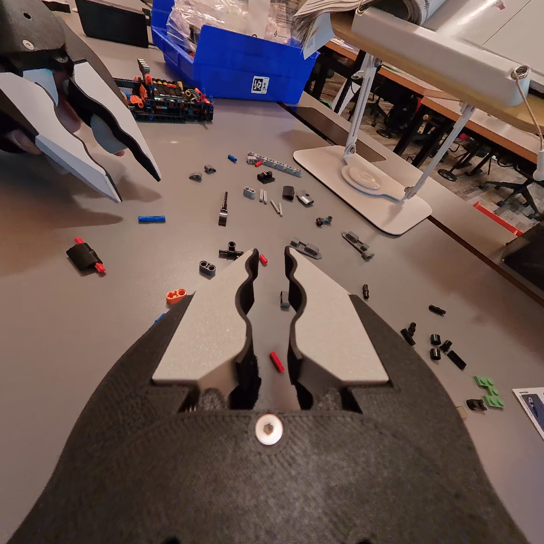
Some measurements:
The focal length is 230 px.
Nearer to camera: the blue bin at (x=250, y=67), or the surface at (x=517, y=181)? Looks like the blue bin at (x=250, y=67).
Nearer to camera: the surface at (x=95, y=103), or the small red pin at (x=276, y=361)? Looks like the small red pin at (x=276, y=361).
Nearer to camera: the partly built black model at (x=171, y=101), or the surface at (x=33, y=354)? Looks like the surface at (x=33, y=354).
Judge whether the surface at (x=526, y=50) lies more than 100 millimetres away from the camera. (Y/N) Y
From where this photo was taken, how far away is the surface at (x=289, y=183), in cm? Around 33.8 centimetres.
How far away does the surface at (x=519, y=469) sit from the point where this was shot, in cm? About 16.9 centimetres from the camera.
